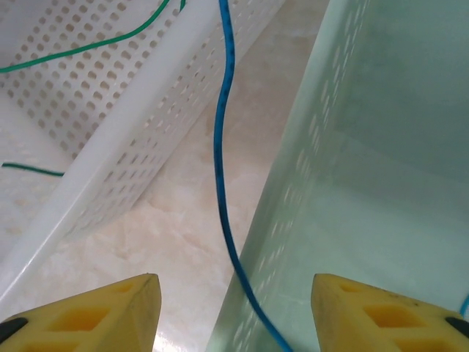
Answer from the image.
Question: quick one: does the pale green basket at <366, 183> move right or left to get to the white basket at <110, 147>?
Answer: left

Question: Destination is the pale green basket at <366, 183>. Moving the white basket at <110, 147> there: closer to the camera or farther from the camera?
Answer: farther

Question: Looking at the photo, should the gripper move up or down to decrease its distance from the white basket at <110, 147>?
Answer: up

